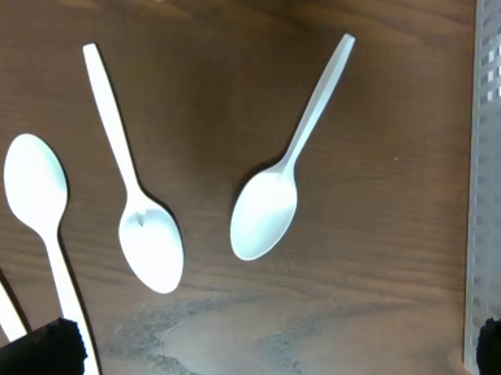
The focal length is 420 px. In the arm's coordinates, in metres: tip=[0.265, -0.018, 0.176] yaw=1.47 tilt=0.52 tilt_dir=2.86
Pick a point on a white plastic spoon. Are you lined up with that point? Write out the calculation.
White plastic spoon: pixel (150, 237)
Spot straight below the gripper: (245, 260)
Error right in the picture: about -0.062 m
Error up in the picture: about 0.015 m
Picture right, in the arm's axes = (cos(yaw), sin(yaw)) = (cos(1.47), sin(1.47)) = (0.101, 0.995)
Picture up, in the arm's axes = (-sin(yaw), cos(yaw)) = (-0.995, 0.101)
Move = error right * picture right + error up * picture up = -0.062 * (0.101, 0.995) + 0.015 * (-0.995, 0.101) = (-0.021, -0.060) m
Goal = tip + move = (0.265, -0.018) + (-0.021, -0.060) = (0.244, -0.078) m
Length of the move = sqrt((-0.021)^2 + (-0.060)^2) = 0.064 m
Lined up (within 0.02 m)? 0.064 >= 0.02, so no
